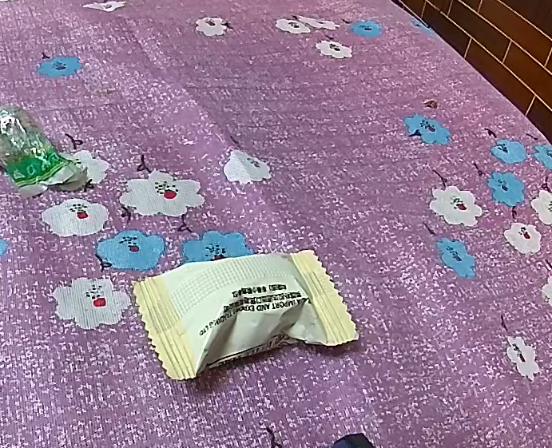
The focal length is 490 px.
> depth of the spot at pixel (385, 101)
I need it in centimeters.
~24.7 centimeters.
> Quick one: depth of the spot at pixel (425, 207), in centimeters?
~19.7 centimeters.
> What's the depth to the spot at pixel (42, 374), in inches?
~4.3 inches.
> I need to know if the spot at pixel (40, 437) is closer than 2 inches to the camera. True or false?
False.
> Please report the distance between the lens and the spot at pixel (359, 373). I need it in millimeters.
~134 millimeters.
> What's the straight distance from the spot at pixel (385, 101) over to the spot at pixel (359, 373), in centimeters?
~15.7 centimeters.
